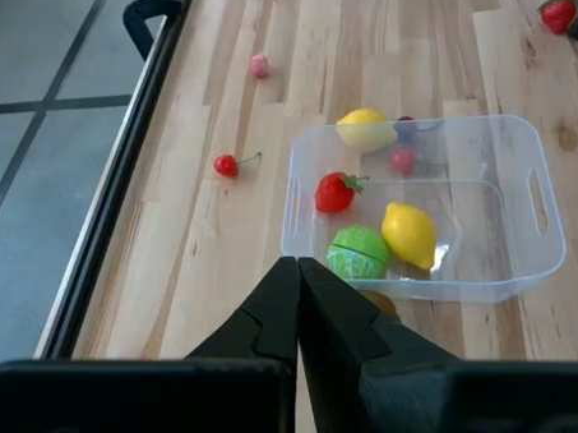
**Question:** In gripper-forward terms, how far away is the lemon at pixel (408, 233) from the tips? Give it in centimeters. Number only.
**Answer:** 22.9

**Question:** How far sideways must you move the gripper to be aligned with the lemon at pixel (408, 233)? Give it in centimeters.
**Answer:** 11.1 right

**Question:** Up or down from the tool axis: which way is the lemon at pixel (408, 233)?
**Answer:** down

